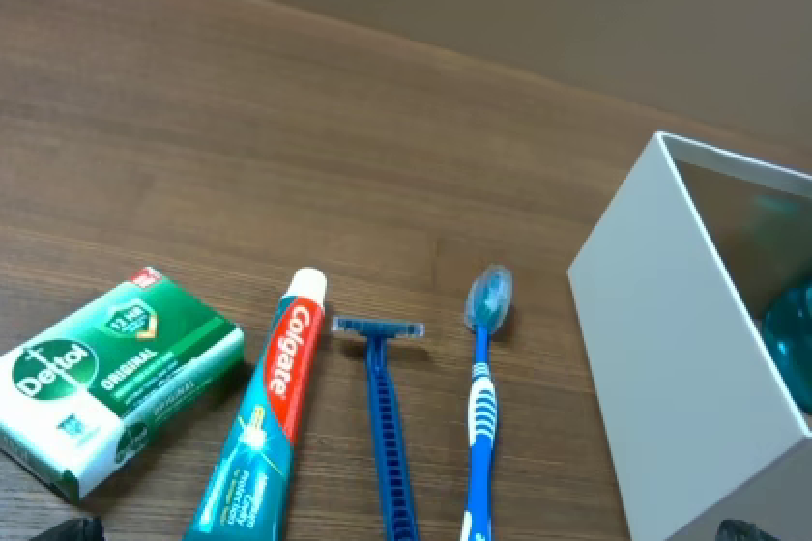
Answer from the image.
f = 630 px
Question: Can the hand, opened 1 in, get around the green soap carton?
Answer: no

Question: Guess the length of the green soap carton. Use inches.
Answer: around 3 in

